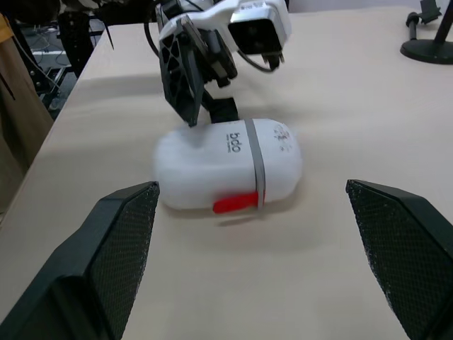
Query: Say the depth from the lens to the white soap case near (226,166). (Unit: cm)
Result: Estimated at 19.3 centimeters.
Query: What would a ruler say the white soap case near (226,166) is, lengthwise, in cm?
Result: 11.0 centimeters, roughly.
